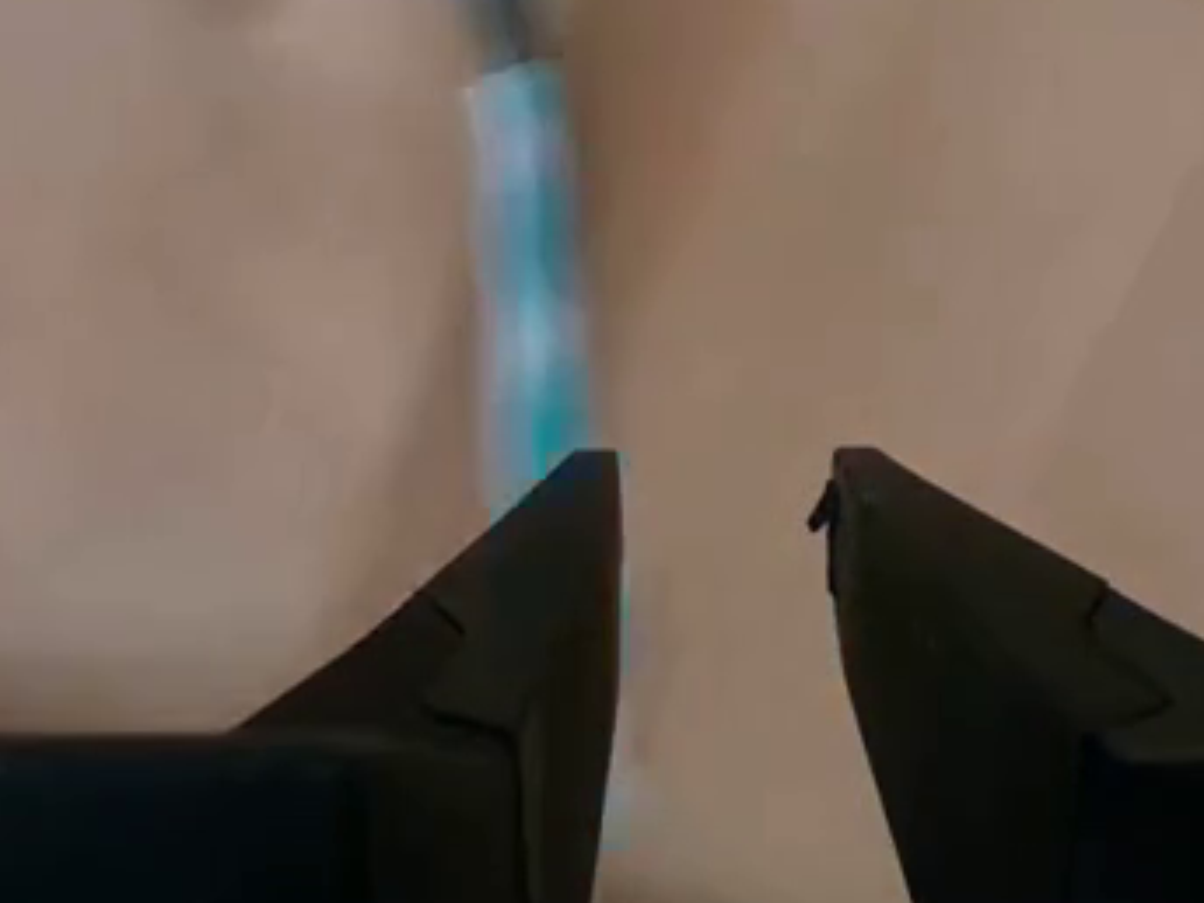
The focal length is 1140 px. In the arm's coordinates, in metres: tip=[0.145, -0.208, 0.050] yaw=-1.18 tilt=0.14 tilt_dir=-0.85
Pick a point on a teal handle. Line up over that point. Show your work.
Teal handle: at (526, 281)
Spot straight below the gripper: (633, 328)
Offset right in the picture: about -0.015 m
Offset up in the picture: about 0.007 m
Picture right, in the arm's axes = (cos(yaw), sin(yaw)) = (cos(-1.18), sin(-1.18)) = (0.381, -0.925)
Picture up, in the arm's axes = (-sin(yaw), cos(yaw)) = (0.925, 0.381)
Move = offset right * picture right + offset up * picture up = -0.015 * (0.381, -0.925) + 0.007 * (0.925, 0.381) = (0.001, 0.017) m
New position = tip + move = (0.145, -0.208) + (0.001, 0.017) = (0.146, -0.191) m
Distance to move = sqrt(0.001^2 + 0.017^2) = 0.017 m
Lined up already (within 0.02 m)? 0.017 < 0.02, so yes
